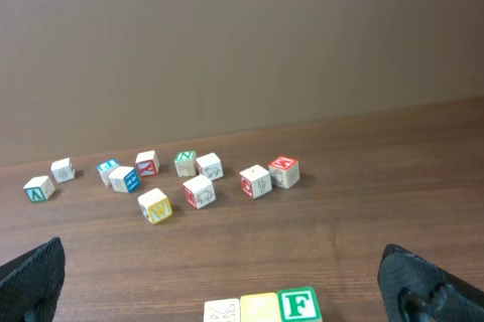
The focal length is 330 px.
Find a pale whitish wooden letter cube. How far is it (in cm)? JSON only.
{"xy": [255, 176], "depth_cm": 42.7}
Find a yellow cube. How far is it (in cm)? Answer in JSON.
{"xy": [259, 305], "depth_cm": 25.5}
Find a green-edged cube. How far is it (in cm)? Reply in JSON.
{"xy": [297, 300], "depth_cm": 25.3}
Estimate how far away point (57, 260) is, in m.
0.092
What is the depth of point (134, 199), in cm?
48.4
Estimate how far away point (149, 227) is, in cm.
41.8
